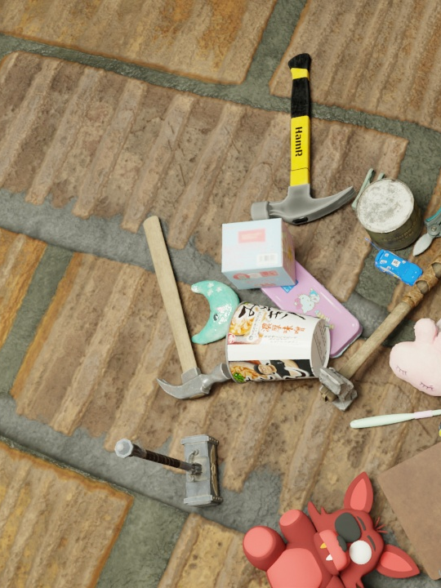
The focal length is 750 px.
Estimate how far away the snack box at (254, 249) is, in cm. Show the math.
Edges: (221, 255), (294, 255)
True size ≈ 11.1 cm
Size in the image = 294 - 221 = 73 px
Distance = focal length * true size / size in the image = 750 * 11.1 / 73 = 114.0 cm
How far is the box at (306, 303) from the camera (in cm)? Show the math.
Edges: (270, 287), (341, 355)
True size ≈ 15.4 cm
Size in the image = sqrt((341 - 270)^2 + (355 - 287)^2) = 98 px
Distance = focal length * true size / size in the image = 750 * 15.4 / 98 = 117.9 cm
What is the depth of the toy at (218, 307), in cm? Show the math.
Edges: (212, 280), (212, 342)
True size ≈ 9.9 cm
Size in the image = 342 - 280 = 62 px
Distance = focal length * true size / size in the image = 750 * 9.9 / 62 = 119.8 cm
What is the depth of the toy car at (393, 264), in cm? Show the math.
Edges: (365, 240), (422, 271)
True size ≈ 9.9 cm
Size in the image = sqrt((422 - 365)^2 + (271 - 240)^2) = 65 px
Distance = focal length * true size / size in the image = 750 * 9.9 / 65 = 114.2 cm
